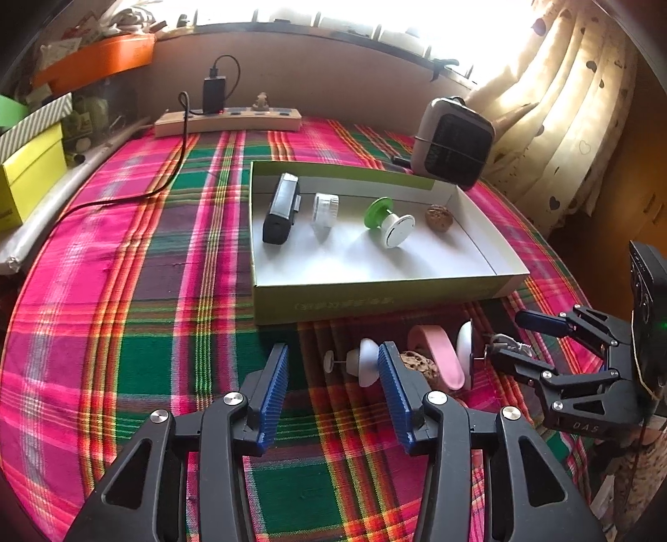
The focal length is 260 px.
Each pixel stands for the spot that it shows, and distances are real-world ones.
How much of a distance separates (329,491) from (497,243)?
0.26m

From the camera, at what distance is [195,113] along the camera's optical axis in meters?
0.32

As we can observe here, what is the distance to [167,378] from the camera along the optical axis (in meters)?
0.11

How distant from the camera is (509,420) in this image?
0.06m

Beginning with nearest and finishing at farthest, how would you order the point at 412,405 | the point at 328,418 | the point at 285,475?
the point at 412,405 → the point at 285,475 → the point at 328,418

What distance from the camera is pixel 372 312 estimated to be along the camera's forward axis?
0.533 ft

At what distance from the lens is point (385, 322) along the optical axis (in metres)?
0.17

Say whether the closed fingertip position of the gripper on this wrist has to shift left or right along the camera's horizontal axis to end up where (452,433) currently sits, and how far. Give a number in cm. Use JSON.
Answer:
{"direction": "right", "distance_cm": 3.4}

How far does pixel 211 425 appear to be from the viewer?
0.203ft

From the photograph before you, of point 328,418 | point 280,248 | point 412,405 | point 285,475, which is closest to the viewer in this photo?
point 412,405

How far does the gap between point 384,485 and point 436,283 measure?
0.403 ft

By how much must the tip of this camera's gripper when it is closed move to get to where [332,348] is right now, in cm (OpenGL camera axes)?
(-0.1, -0.3, -1.7)

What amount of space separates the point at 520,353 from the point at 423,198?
0.20 metres

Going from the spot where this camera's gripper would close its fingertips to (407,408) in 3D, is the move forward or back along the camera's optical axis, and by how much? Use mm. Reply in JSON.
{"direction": "back", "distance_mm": 56}

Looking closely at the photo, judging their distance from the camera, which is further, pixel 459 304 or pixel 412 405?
pixel 459 304

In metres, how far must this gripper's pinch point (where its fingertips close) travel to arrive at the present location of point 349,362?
0.01

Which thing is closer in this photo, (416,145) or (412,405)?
(412,405)

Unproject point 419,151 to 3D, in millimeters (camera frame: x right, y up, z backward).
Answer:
(123, 188, -318)

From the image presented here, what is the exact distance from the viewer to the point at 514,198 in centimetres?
64.8

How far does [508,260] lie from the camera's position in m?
0.22

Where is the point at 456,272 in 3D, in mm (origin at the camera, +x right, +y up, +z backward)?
(114, 10, -220)

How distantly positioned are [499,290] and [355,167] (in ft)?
0.58

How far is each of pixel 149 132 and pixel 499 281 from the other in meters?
0.56

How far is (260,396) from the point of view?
0.08 meters

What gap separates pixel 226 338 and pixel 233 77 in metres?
0.57

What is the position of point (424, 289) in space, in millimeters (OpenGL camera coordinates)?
(57, -3, -155)
